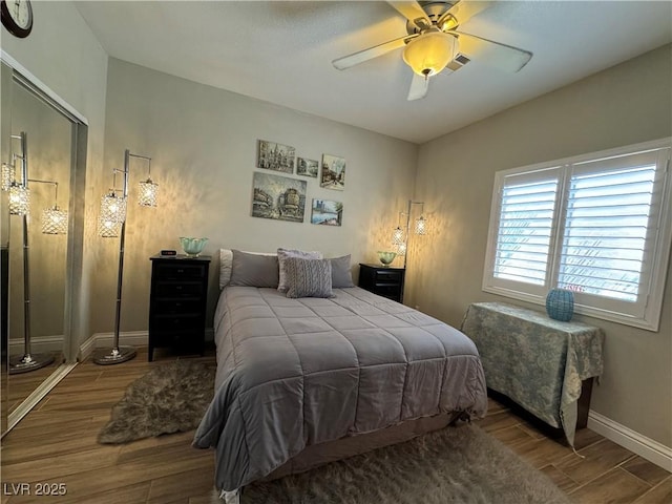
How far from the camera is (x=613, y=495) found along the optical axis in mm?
1511

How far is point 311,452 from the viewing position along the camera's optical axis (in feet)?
4.77

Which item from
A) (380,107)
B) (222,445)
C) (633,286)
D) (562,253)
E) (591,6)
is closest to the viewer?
(222,445)

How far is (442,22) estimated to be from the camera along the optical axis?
1.67 meters

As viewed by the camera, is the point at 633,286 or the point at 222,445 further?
the point at 633,286

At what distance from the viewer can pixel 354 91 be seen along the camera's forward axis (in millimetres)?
2807

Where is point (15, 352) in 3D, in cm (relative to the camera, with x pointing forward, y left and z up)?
(176, 200, -63)

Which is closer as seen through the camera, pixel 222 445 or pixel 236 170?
pixel 222 445

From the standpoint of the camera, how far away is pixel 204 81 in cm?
288

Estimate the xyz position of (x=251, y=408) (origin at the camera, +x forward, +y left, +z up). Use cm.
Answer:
(119, 36, -66)

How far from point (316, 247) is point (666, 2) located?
3194mm

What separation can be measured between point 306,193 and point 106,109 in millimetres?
2045

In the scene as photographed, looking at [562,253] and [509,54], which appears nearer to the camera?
[509,54]

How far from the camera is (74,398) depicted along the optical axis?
191 centimetres

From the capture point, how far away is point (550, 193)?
8.09 feet

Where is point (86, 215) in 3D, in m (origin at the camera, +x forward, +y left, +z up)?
(2.35, 2.08, 0.30)

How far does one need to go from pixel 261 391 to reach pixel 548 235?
261cm

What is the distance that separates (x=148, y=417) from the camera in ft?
5.81

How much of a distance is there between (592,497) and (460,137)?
333 centimetres

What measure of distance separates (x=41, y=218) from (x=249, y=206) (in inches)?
65.5

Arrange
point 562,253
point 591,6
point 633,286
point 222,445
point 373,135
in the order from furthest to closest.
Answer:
point 373,135
point 562,253
point 633,286
point 591,6
point 222,445

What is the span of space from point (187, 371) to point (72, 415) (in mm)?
732

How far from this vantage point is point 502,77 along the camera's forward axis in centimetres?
236
